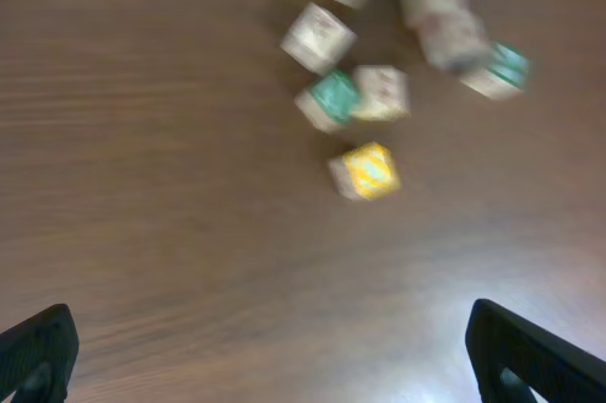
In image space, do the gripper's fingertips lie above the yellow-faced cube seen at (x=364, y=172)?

No.

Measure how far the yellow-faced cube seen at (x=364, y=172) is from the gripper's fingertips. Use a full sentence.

The straight-line distance between the gripper tips and the yellow-faced cube seen at (x=364, y=172) is 20.5 cm.

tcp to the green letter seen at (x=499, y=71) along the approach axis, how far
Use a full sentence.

Looking down the gripper's axis, the fingertips are behind the green letter seen at (x=499, y=71) by 25.5 cm.

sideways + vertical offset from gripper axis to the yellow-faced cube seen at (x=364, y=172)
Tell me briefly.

You'd move 6.5 cm right and 4.6 cm down.

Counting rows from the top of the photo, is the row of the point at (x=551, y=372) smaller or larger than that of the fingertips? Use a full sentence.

The row number is larger for the point at (x=551, y=372).

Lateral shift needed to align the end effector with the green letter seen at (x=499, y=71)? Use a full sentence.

Measured sideways from the fingers, the position of the green letter seen at (x=499, y=71) is 18.1 cm right.

